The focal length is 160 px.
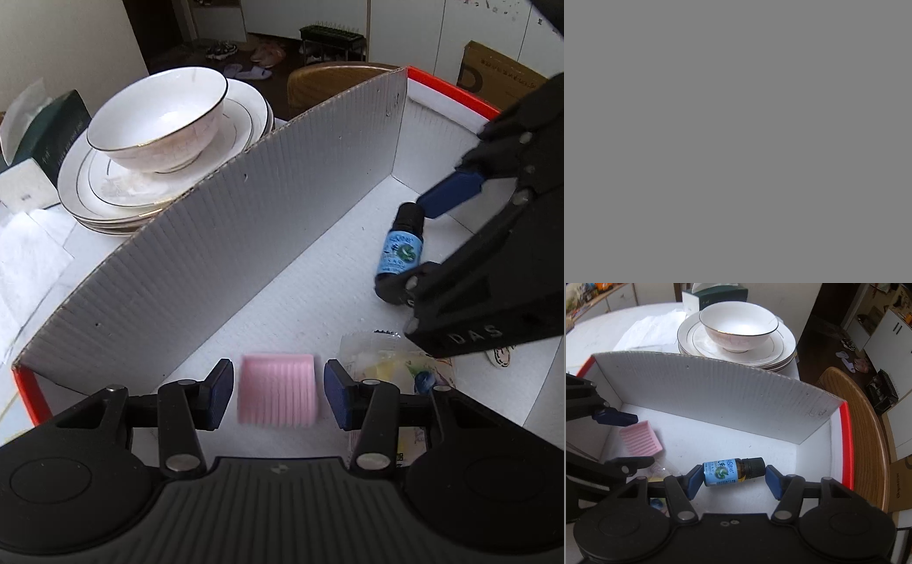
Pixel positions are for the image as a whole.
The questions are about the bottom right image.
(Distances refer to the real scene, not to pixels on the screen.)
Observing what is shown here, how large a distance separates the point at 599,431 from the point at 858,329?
2884 mm

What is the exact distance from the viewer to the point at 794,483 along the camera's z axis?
8.6 cm

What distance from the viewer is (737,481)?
0.139 m

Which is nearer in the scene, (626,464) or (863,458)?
(626,464)

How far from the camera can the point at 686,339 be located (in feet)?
0.763

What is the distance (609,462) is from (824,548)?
0.477ft

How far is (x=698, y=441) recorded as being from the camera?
203mm

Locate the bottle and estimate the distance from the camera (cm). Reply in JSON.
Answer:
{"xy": [733, 472], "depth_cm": 13.6}

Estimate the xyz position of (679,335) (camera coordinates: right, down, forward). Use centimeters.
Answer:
(-9.7, -14.4, 22.7)

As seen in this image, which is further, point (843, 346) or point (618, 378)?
point (843, 346)

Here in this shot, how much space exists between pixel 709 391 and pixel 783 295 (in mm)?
1075

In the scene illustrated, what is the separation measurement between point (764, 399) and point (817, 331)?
2.364 metres

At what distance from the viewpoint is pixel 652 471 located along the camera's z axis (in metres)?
0.172

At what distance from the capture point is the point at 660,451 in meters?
0.187

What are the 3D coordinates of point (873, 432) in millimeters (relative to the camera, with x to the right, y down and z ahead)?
(239, 13, 219)

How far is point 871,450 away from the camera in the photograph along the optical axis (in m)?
0.218

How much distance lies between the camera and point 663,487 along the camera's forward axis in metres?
0.081

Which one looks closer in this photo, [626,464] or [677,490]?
[677,490]
